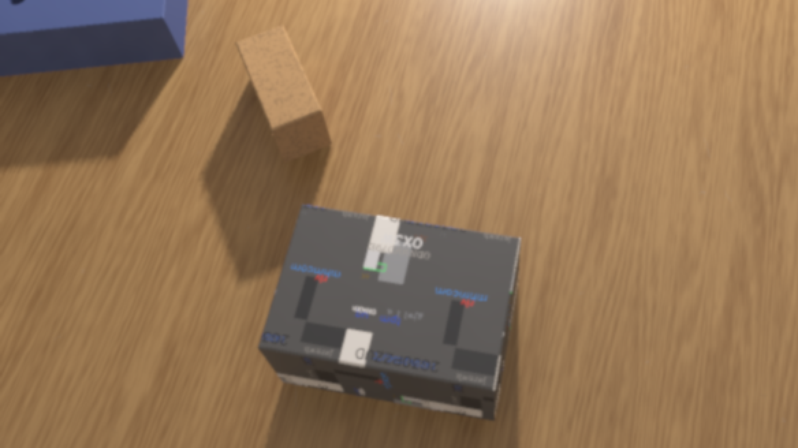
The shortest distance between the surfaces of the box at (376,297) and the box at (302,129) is 0.052 m.
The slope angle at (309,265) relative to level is 0 degrees.
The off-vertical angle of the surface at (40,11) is 90 degrees.
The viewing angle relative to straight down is 27 degrees.
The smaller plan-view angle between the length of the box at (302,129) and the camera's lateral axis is 67 degrees.
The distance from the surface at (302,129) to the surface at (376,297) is 0.107 m.
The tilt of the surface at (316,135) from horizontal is 90 degrees.
